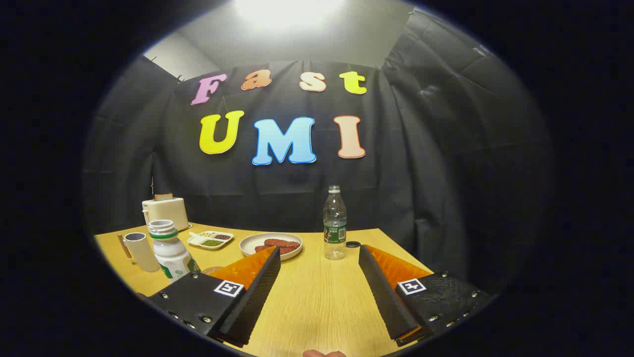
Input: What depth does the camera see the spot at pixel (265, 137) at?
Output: Around 34.2 in.
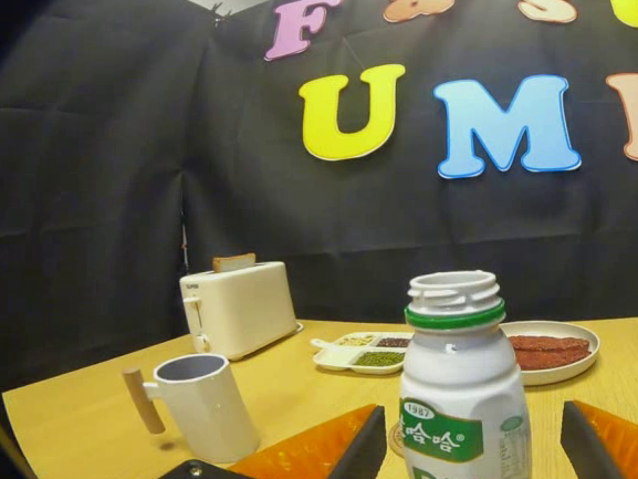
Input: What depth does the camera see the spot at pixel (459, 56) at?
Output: Around 33.8 in.
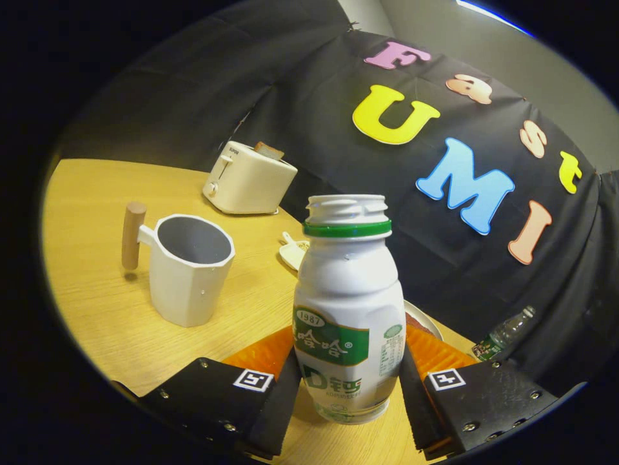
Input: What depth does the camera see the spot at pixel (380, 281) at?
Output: Around 3.2 in.
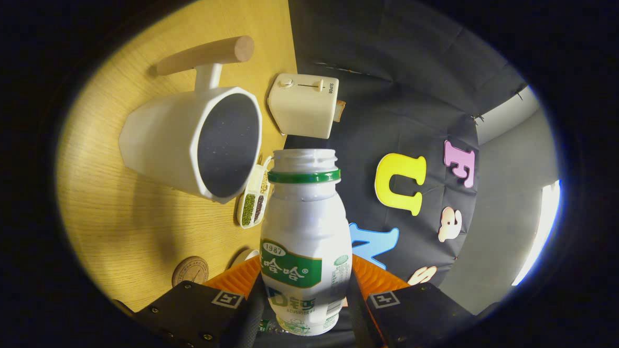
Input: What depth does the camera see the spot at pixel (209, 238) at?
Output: Around 10.4 in.
